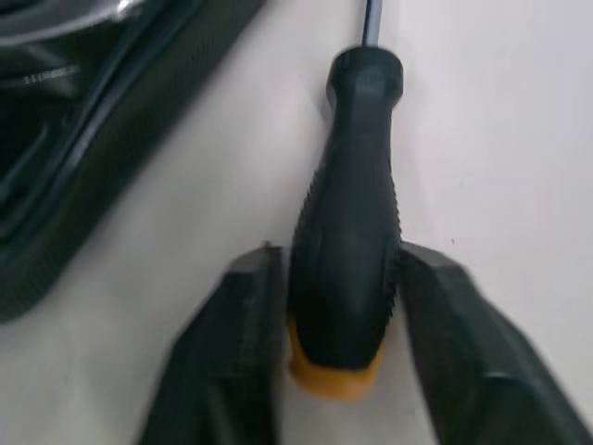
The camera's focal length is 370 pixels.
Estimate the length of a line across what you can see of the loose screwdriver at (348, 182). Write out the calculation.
True size: about 9.4 cm
Edges: (338, 398), (355, 47)
Apparent size = sqrt((355 - 338)^2 + (398 - 47)^2) = 351 px
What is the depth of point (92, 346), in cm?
9.5
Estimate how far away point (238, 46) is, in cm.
11.7
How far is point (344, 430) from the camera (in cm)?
8.6
